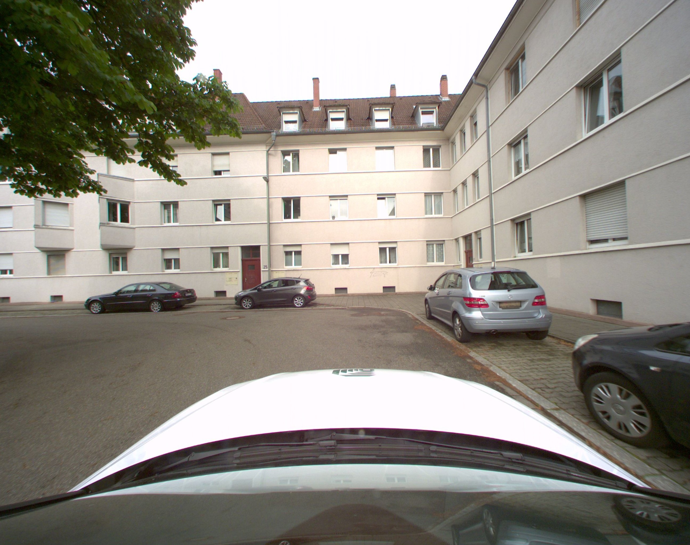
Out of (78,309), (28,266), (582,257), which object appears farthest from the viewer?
(28,266)

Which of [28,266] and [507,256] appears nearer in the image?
[507,256]

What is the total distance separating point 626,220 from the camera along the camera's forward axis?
588 centimetres

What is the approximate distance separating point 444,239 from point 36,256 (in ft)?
86.0

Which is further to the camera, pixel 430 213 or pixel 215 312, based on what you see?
pixel 430 213

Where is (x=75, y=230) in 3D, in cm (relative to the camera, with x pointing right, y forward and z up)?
(-1766, 1664, 260)

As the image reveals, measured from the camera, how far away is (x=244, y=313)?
10656 mm

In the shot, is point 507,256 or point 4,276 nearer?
point 507,256

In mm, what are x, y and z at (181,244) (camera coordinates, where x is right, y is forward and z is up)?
(-10784, 16497, 1675)

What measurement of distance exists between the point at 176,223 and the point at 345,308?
43.0 feet

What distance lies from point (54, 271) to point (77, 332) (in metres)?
14.3

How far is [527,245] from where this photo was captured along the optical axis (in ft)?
31.6

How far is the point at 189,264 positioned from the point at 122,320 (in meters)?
7.11

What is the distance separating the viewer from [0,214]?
1692cm

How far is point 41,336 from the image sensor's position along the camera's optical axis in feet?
24.6

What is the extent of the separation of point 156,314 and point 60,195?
5551mm

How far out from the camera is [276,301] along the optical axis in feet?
40.6

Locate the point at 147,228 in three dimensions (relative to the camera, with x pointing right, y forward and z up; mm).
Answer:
(-13000, 16563, 2689)

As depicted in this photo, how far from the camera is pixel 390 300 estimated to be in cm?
1326

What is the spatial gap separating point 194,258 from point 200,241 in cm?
116

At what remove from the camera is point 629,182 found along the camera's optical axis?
5.80 meters

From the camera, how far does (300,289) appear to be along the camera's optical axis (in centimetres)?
1236

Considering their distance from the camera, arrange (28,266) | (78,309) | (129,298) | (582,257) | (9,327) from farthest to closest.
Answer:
1. (28,266)
2. (78,309)
3. (129,298)
4. (9,327)
5. (582,257)
